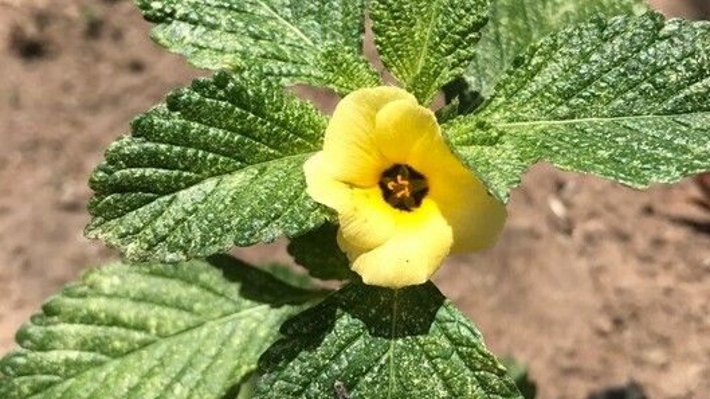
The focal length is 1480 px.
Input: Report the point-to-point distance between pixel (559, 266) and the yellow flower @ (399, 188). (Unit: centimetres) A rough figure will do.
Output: 22cm
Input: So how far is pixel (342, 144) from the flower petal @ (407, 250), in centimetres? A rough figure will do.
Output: 2cm
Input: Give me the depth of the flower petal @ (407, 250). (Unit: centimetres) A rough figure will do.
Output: 27cm
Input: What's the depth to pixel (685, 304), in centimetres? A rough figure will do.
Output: 49cm
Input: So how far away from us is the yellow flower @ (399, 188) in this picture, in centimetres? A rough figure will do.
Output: 28cm
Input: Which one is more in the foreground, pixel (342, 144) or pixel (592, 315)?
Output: Pixel (342, 144)
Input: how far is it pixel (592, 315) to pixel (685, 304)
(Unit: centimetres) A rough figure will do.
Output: 3cm
